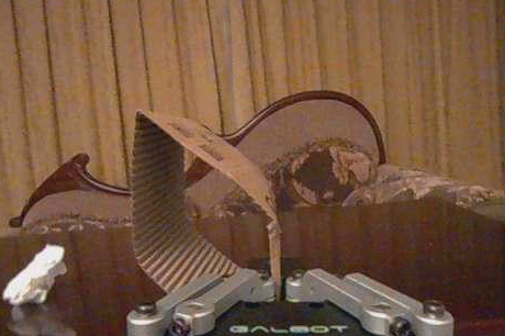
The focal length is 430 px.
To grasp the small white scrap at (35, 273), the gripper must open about 4cm.
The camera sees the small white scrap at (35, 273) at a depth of 44cm.
